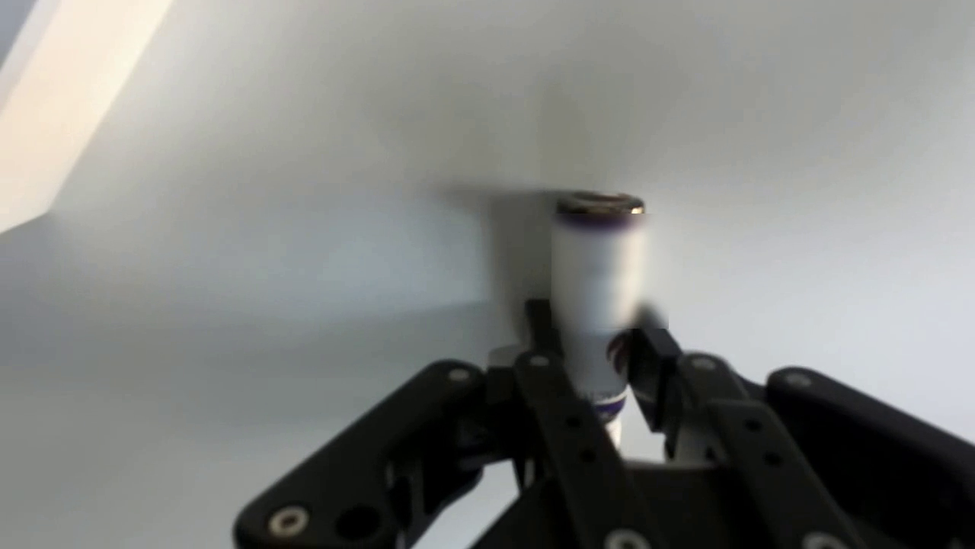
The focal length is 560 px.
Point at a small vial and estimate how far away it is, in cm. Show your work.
Location: (600, 219)
Opposite edges: (555, 316), (634, 321)
Apparent span = sqrt((634 - 555)^2 + (321 - 316)^2) = 79 px
Real span ≈ 2.2 cm
Depth = focal length * real span / apparent span = 560 * 2.2 / 79 = 15.6 cm
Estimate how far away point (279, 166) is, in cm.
14.8
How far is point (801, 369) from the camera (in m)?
0.125
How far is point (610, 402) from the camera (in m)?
0.160
